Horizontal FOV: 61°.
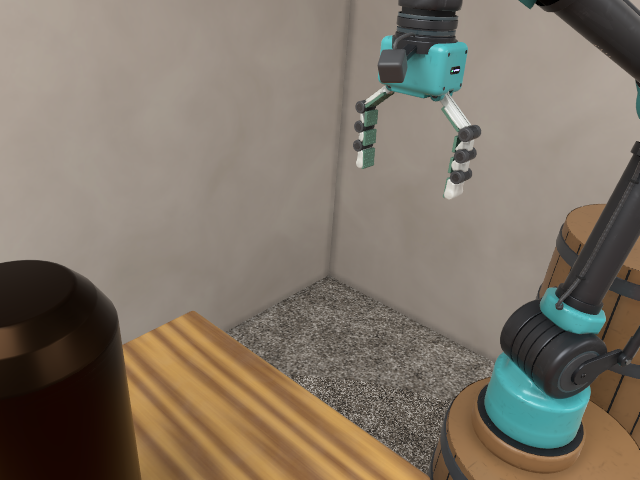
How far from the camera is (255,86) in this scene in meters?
2.022

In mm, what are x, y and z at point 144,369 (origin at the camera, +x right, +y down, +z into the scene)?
(-348, 256, 1076)

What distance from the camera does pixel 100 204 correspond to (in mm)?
1718

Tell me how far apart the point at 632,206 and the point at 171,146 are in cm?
143.8

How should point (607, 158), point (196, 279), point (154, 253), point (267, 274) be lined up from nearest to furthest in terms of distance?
point (607, 158)
point (154, 253)
point (196, 279)
point (267, 274)

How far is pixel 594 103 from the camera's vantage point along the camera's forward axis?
5.731 ft

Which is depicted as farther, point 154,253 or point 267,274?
point 267,274

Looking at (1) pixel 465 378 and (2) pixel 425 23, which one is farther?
(1) pixel 465 378

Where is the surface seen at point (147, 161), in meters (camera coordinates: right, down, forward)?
(-0.568, -0.259, 1.790)

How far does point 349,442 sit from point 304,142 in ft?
5.253

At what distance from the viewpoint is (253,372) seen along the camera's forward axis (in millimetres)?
1087

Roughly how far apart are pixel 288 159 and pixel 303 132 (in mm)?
133

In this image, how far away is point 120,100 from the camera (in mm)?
1642

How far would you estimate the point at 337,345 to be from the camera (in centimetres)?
237.2

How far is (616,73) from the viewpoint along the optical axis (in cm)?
167.8

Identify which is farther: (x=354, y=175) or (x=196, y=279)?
(x=354, y=175)

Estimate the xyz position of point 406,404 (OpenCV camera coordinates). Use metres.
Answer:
(0.332, 0.632, 2.088)

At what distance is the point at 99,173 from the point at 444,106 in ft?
4.483

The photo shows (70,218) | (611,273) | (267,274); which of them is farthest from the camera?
(267,274)

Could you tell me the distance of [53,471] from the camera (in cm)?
52.4

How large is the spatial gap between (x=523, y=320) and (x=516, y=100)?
1.212 meters

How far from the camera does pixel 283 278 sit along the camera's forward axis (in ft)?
8.485

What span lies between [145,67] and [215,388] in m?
1.077
